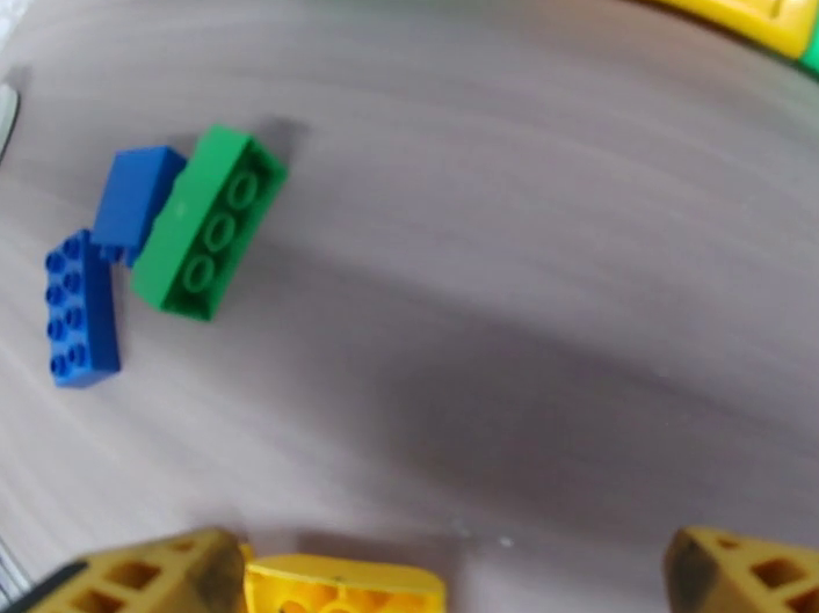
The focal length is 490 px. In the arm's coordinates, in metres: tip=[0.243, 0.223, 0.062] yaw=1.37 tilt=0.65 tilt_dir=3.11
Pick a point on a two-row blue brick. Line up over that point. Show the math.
Two-row blue brick: pixel (81, 304)
Going straight down, the gripper lands at: (489, 511)
Gap right in the picture ≈ -0.164 m
Gap up in the picture ≈ 0.069 m
Picture right, in the arm's axes = (cos(yaw), sin(yaw)) = (cos(1.37), sin(1.37)) = (0.199, 0.980)
Picture up, in the arm's axes = (-sin(yaw), cos(yaw)) = (-0.980, 0.199)
Move = gap right × picture right + gap up × picture up = -0.164 × (0.199, 0.980) + 0.069 × (-0.980, 0.199) = (-0.100, -0.147) m
New position = tip + move = (0.243, 0.223) + (-0.100, -0.147) = (0.143, 0.076) m
Distance to move = √((-0.100)² + (-0.147)²) = 0.178 m
Already lined up (within 0.02 m)? 0.178 ≥ 0.02, so no
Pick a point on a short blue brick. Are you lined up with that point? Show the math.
Short blue brick: pixel (138, 188)
Going straight down, the gripper lands at: (489, 511)
Gap right in the picture ≈ -0.119 m
Gap up in the picture ≈ 0.105 m
Picture right, in the arm's axes = (cos(yaw), sin(yaw)) = (cos(1.37), sin(1.37)) = (0.199, 0.980)
Picture up, in the arm's axes = (-sin(yaw), cos(yaw)) = (-0.980, 0.199)
Move = gap right × picture right + gap up × picture up = -0.119 × (0.199, 0.980) + 0.105 × (-0.980, 0.199) = (-0.127, -0.096) m
New position = tip + move = (0.243, 0.223) + (-0.127, -0.096) = (0.116, 0.127) m
Distance to move = √((-0.127)² + (-0.096)²) = 0.159 m
Lined up (within 0.02 m)? 0.159 ≥ 0.02, so no
